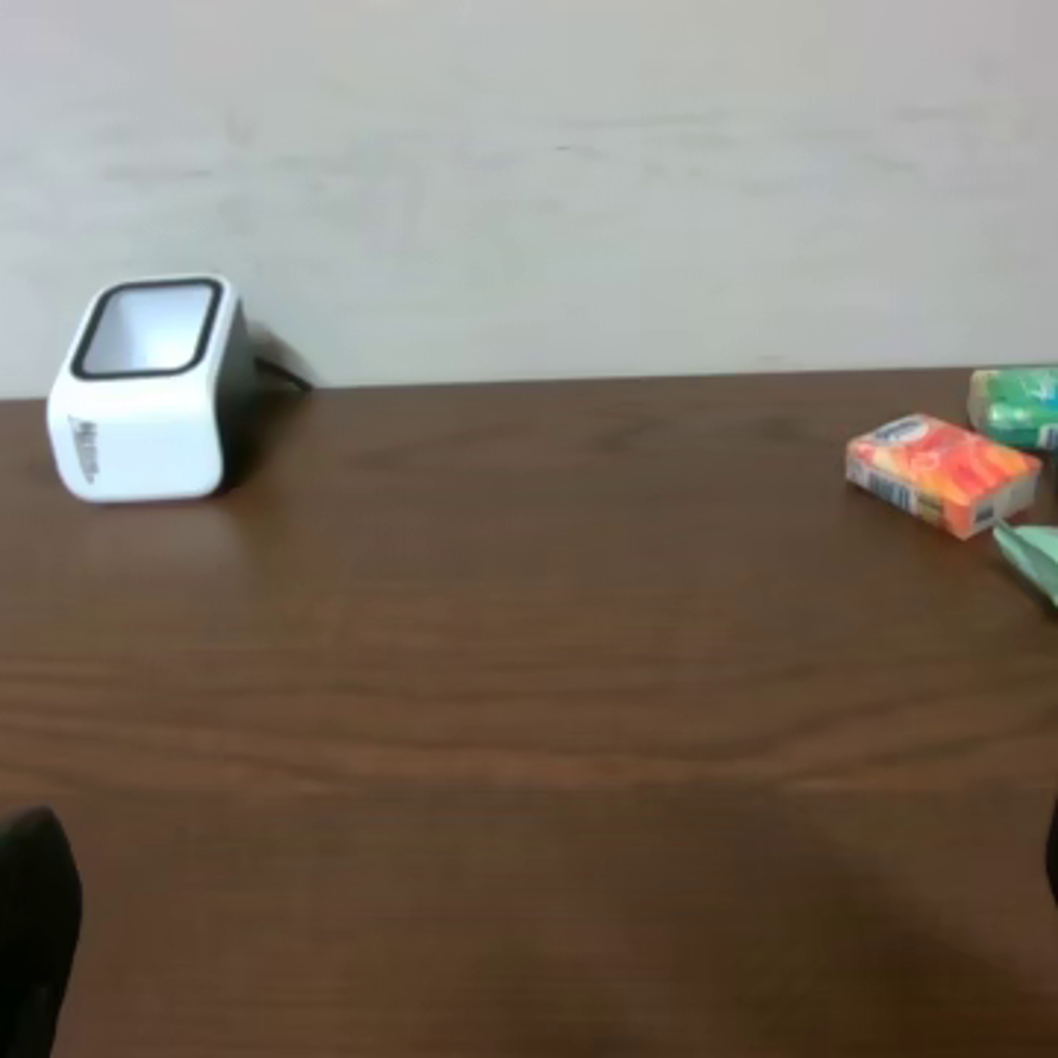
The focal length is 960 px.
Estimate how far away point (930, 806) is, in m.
0.307
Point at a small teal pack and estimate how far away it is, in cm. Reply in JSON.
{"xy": [1033, 407], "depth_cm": 47.4}
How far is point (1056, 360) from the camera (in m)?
0.585
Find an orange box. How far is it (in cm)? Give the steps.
Position in the image: (941, 471)
Edges: (855, 438), (1020, 508)
Span in the image = √((1020 - 855)² + (508 - 438)²) = 179 px
Actual span ≈ 7.9 cm
Depth = focal length · actual span / span in the image = 960 · 7.9 / 179 = 42.4 cm
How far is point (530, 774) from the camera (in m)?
0.329
